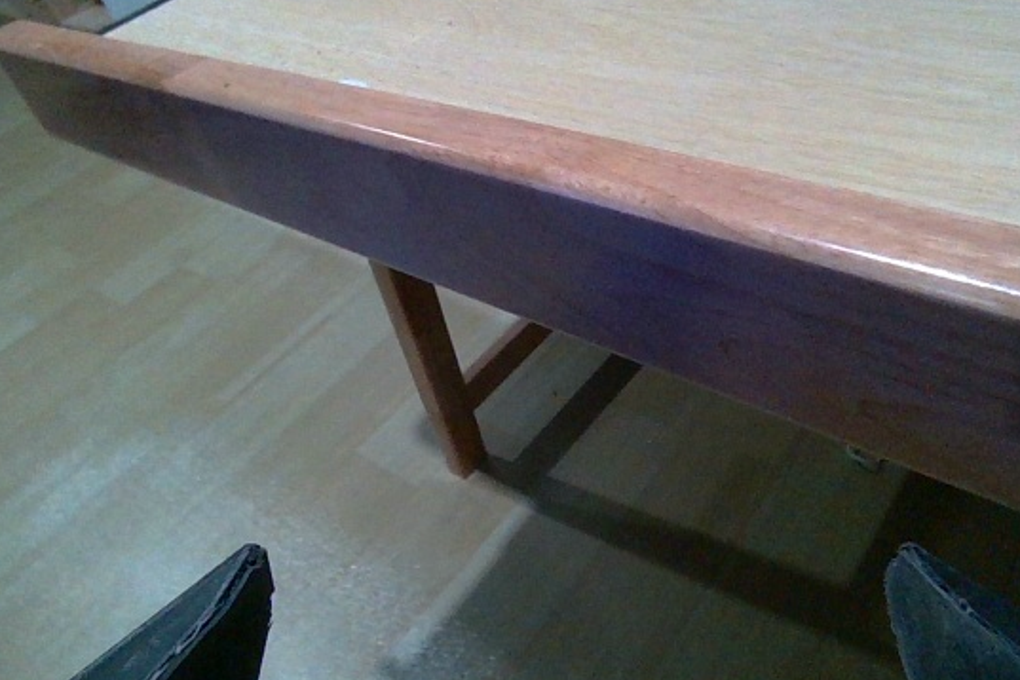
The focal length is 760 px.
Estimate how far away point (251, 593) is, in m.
0.093
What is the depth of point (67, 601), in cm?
98.6
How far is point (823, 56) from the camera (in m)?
0.218
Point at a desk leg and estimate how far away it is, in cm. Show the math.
Pixel: (416, 312)
Edge pixels: (410, 372), (454, 355)
Size in the image = sqrt((454 - 410)^2 + (372 - 355)^2) = 47 px
True size ≈ 5.5 cm
Distance from the camera = focal length * true size / size in the image = 760 * 5.5 / 47 = 88.9 cm
